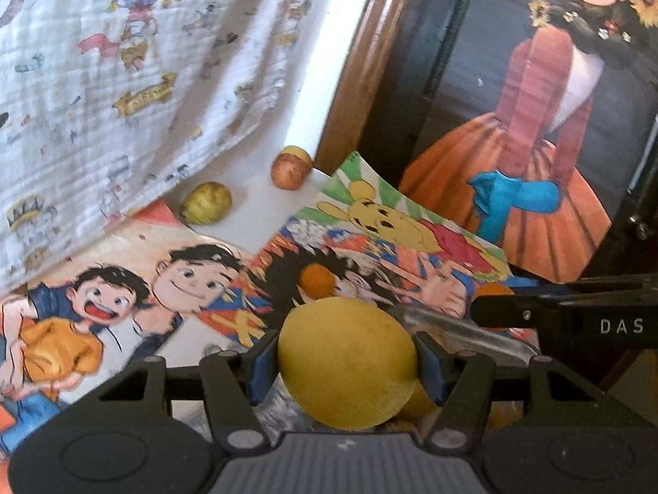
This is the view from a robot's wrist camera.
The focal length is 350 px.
Suppose a toss meant for the girl hit the large yellow fruit at (344,373) instead. Did it go wide to the right or left of the target, as seen by the camera? -> left
If the large yellow fruit at (344,373) were pushed straight toward the greenish pear, which way would it move from the camera's view, left or right? -> left
Which of the girl or the large yellow fruit at (344,373) survives longer if the picture is cropped upward from its bottom? -> the girl
If the robot visits the red apple first and then the girl, which way does it travel between them, left or right? -> right
Tapping the greenish pear on its right edge sends it which way, toward the centre or away from the centre of the image? -> away from the centre
Suppose a leash fixed at the camera lets a toy go as far as the greenish pear at most. Could the toy get to the red apple? -> no
